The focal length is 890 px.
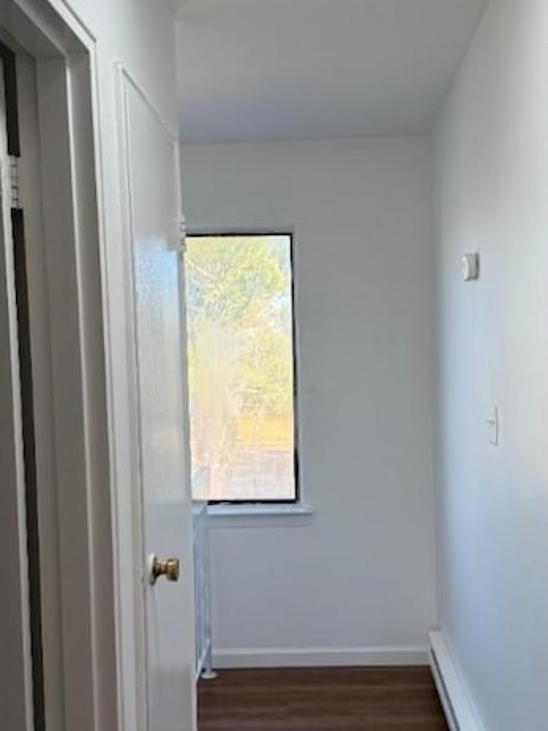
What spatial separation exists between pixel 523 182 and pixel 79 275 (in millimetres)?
1064

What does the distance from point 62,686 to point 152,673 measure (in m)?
0.34

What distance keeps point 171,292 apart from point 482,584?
139cm

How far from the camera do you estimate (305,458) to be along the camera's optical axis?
415 centimetres

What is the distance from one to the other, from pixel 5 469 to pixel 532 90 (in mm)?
1354

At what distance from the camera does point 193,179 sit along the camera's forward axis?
4.12 m

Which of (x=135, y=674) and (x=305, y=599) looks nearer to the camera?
(x=135, y=674)

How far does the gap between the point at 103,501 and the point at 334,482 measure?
2638 mm

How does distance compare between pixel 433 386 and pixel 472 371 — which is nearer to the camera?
pixel 472 371

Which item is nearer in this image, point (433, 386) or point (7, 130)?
point (7, 130)

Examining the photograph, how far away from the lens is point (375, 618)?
163 inches

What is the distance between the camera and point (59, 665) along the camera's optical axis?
1.58 metres

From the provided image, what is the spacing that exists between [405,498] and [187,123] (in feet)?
6.31

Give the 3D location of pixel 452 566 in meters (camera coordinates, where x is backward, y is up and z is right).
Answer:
(-3.57, -0.81, 0.72)

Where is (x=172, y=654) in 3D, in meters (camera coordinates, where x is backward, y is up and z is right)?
(-2.15, -0.70, -0.24)

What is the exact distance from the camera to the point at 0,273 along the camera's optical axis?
4.91 feet

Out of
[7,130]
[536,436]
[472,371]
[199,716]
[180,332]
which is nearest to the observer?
[7,130]

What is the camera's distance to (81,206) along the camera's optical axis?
156 cm

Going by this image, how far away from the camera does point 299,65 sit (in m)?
2.97

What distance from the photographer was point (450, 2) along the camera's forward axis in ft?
8.00

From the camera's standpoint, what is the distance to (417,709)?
3567 mm

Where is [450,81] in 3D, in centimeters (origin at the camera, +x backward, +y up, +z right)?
(-321, 101, 63)

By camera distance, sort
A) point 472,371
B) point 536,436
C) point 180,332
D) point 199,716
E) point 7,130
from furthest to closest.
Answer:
point 199,716
point 472,371
point 180,332
point 536,436
point 7,130
